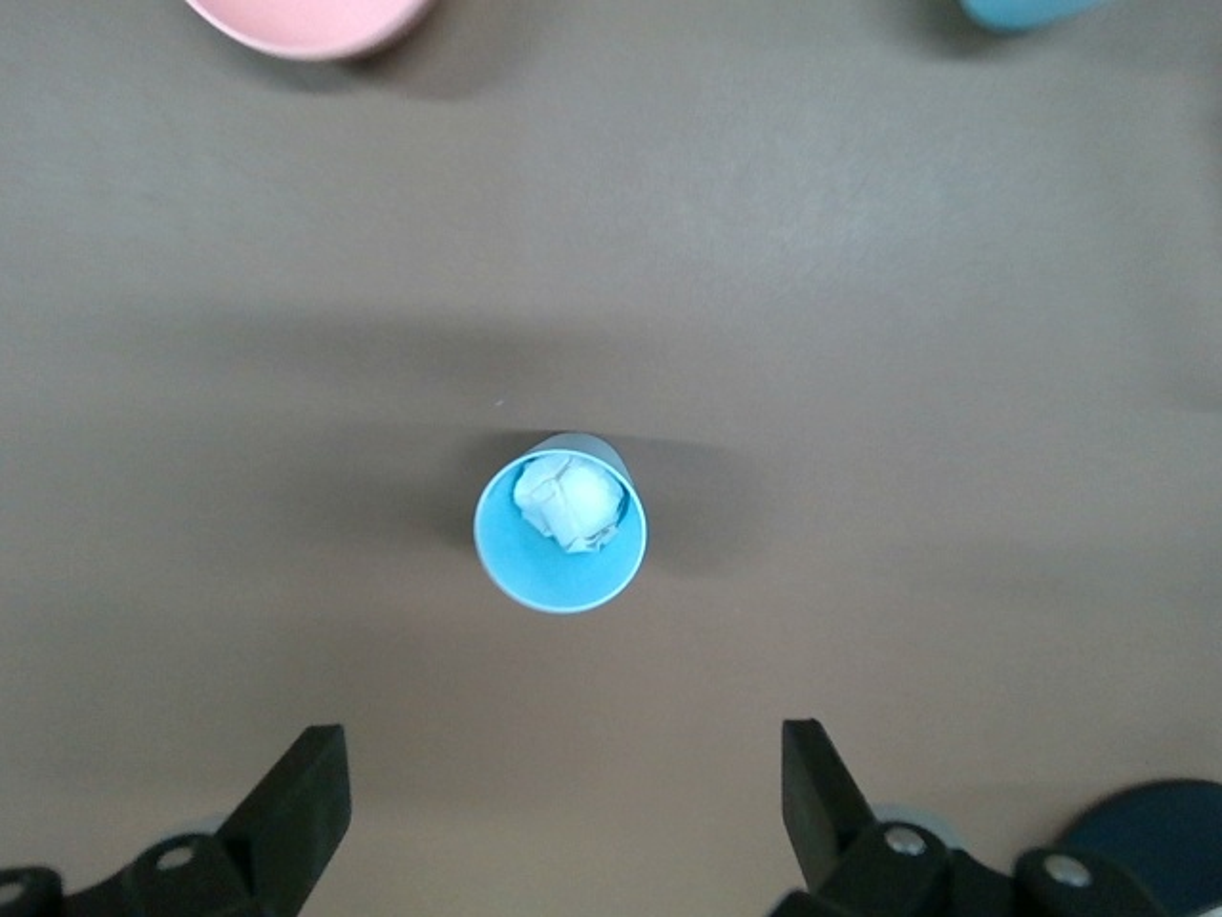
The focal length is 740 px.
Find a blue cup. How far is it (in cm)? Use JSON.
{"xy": [554, 581], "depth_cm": 36.1}
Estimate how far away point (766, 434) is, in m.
0.39
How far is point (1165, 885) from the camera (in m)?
0.39
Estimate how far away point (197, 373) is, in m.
0.40
